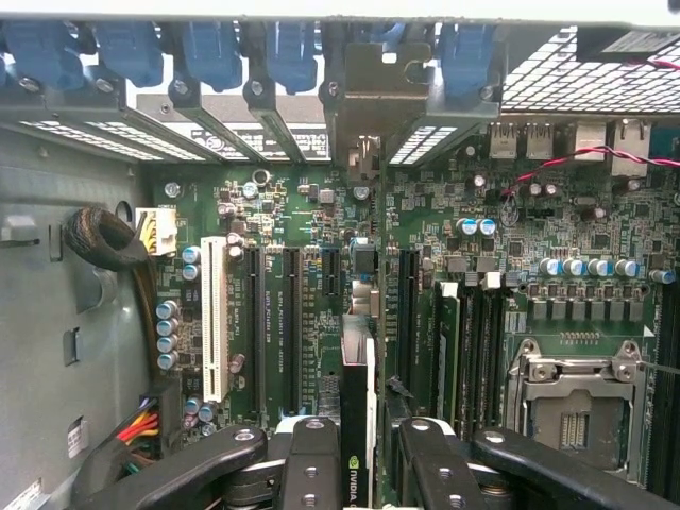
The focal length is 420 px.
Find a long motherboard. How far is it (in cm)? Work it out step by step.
Pixel: (523, 289)
Opposite edges: (159, 272), (660, 318)
Apparent size = sqrt((660 - 159)^2 + (318 - 272)^2) = 503 px
Actual size: about 27.3 cm
Depth = focal length * actual size / apparent size = 420 * 27.3 / 503 = 22.8 cm
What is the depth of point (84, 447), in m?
0.177
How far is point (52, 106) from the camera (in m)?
0.113
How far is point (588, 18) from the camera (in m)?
0.070
